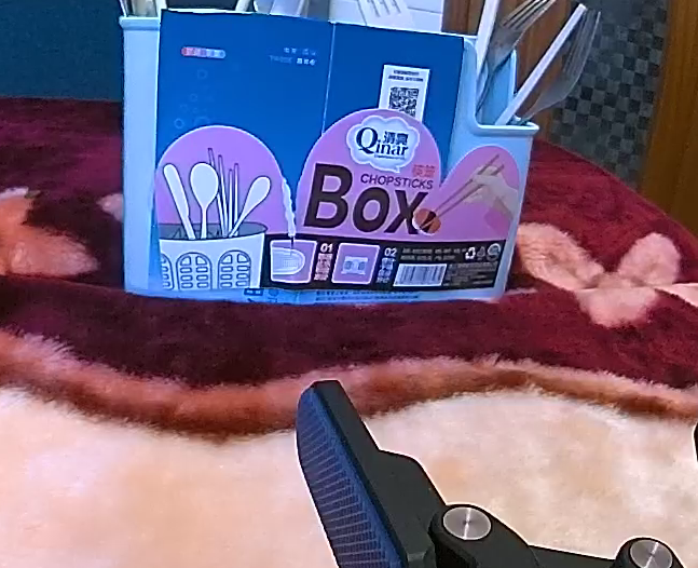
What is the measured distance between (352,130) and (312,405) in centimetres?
16.0

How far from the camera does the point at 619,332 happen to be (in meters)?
0.30

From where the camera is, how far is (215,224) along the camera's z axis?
0.846 ft

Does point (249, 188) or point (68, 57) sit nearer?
point (249, 188)

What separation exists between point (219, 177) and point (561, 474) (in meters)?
0.17

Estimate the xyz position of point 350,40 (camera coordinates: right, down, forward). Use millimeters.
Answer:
(4, -89, 237)

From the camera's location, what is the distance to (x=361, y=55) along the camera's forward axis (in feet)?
0.79

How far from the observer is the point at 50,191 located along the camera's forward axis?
1.098ft

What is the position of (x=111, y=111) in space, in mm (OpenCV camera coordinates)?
(-189, -140, 501)

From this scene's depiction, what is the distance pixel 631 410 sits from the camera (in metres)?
0.25

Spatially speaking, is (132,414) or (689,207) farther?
(689,207)

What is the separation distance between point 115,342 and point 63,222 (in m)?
0.12

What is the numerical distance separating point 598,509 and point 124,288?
21.3 centimetres

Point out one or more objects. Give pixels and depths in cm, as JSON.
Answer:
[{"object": "blanket", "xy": [146, 503], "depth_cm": 16.8}]

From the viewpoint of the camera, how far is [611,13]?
4.530 feet

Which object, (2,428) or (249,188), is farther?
(249,188)

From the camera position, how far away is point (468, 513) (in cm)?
8.8

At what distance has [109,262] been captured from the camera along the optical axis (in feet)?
0.97
